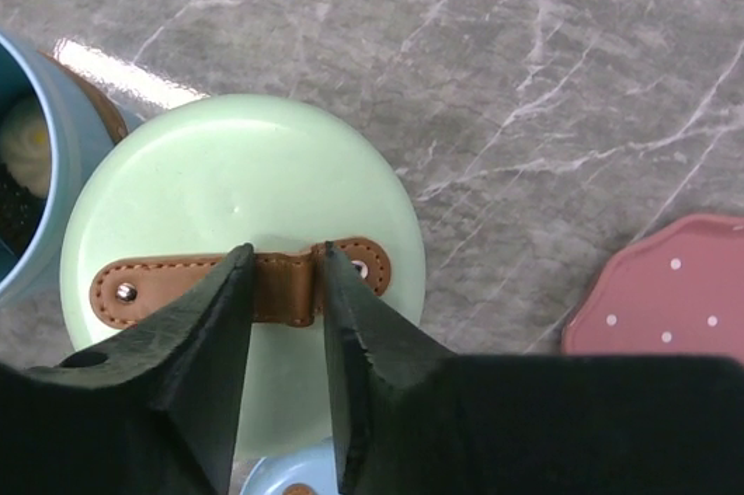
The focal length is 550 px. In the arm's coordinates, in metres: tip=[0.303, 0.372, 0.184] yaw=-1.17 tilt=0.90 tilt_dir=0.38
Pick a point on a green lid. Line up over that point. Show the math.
Green lid: pixel (225, 173)
Where the gripper would land: (285, 260)
Error right in the picture ≈ -0.017 m
Error up in the picture ≈ 0.024 m
Picture right, in the arm's axes = (cos(yaw), sin(yaw)) = (cos(-1.17), sin(-1.17)) = (0.390, -0.921)
Picture up, in the arm's axes = (-sin(yaw), cos(yaw)) = (0.921, 0.390)
Move = error right × picture right + error up × picture up = -0.017 × (0.390, -0.921) + 0.024 × (0.921, 0.390) = (0.015, 0.025) m
Target = tip + move = (0.303, 0.372) + (0.015, 0.025) = (0.318, 0.397) m
Distance to move = √(0.015² + 0.025²) = 0.029 m
Lined up to begin with (within 0.02 m)? 0.029 ≥ 0.02, so no
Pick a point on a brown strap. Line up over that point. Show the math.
Brown strap: pixel (134, 286)
Where the gripper would land: (285, 260)
Error right in the picture ≈ -0.041 m
Error up in the picture ≈ -0.008 m
Picture right, in the arm's axes = (cos(yaw), sin(yaw)) = (cos(-1.17), sin(-1.17)) = (0.390, -0.921)
Picture up, in the arm's axes = (-sin(yaw), cos(yaw)) = (0.921, 0.390)
Move = error right × picture right + error up × picture up = -0.041 × (0.390, -0.921) + (-0.008) × (0.921, 0.390) = (-0.023, 0.035) m
Target = tip + move = (0.303, 0.372) + (-0.023, 0.035) = (0.280, 0.407) m
Distance to move = √((-0.023)² + 0.035²) = 0.042 m
Lined up to begin with (within 0.02 m)? 0.042 ≥ 0.02, so no
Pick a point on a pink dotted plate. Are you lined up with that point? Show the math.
Pink dotted plate: pixel (667, 296)
Where the gripper would land: (285, 260)
Error right in the picture ≈ 0.222 m
Error up in the picture ≈ -0.039 m
Picture right, in the arm's axes = (cos(yaw), sin(yaw)) = (cos(-1.17), sin(-1.17)) = (0.390, -0.921)
Picture up, in the arm's axes = (-sin(yaw), cos(yaw)) = (0.921, 0.390)
Move = error right × picture right + error up × picture up = 0.222 × (0.390, -0.921) + (-0.039) × (0.921, 0.390) = (0.051, -0.220) m
Target = tip + move = (0.303, 0.372) + (0.051, -0.220) = (0.354, 0.152) m
Distance to move = √(0.051² + (-0.220)²) = 0.226 m
Lined up (within 0.02 m)? 0.226 ≥ 0.02, so no
